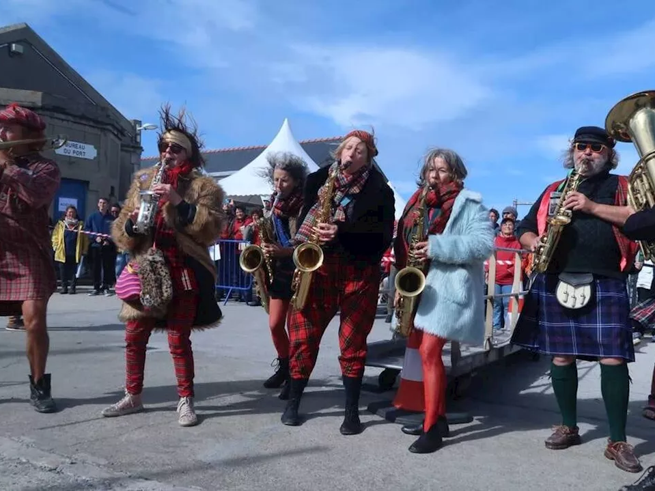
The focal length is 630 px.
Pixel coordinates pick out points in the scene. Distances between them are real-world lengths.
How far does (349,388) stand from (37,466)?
1787 mm

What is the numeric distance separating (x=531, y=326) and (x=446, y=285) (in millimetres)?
624

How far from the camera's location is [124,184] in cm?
1999

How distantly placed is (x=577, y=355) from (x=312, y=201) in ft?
6.24

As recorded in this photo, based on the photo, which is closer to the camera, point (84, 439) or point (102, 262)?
point (84, 439)

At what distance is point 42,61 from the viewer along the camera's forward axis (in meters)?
18.3

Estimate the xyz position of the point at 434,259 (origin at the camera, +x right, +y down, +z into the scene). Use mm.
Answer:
(655, 88, 3846)

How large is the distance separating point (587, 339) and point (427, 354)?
36.4 inches

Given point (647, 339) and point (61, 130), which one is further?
point (61, 130)

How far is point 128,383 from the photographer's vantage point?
13.6 ft

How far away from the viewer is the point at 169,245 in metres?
4.06

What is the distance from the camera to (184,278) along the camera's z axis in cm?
402

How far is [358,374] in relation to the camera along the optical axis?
3996 millimetres

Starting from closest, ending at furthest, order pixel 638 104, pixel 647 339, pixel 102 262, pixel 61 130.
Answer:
pixel 638 104
pixel 647 339
pixel 102 262
pixel 61 130

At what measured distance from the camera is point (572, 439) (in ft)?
12.5

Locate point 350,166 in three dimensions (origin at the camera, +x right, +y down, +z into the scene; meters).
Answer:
(0.14, -0.51, 4.01)

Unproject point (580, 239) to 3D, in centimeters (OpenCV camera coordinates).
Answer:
(149, -4, 367)

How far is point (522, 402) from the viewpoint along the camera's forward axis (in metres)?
5.13

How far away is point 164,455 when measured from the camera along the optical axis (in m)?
3.36

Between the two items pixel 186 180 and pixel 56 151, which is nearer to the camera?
pixel 186 180

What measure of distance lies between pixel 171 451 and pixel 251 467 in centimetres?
50

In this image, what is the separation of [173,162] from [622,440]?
10.4ft

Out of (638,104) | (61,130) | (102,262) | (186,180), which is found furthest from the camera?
(61,130)
